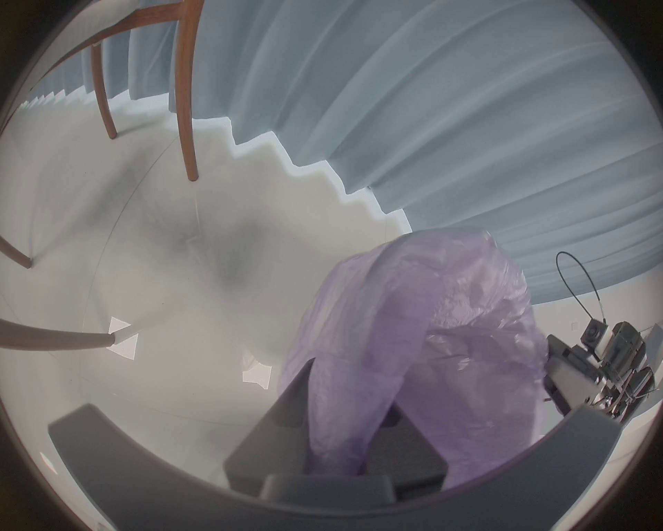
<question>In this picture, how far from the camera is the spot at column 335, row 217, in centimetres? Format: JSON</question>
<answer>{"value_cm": 56.9}</answer>
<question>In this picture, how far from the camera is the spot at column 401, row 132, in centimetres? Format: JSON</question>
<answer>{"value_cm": 36.1}</answer>
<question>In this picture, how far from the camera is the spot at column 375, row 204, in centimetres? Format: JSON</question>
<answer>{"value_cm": 69.2}</answer>
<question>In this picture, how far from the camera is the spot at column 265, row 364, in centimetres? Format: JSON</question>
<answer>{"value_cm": 36.1}</answer>
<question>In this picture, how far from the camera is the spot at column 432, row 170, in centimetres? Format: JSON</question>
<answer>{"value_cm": 45.2}</answer>
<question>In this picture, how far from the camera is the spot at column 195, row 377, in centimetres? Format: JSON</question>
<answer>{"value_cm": 27.4}</answer>
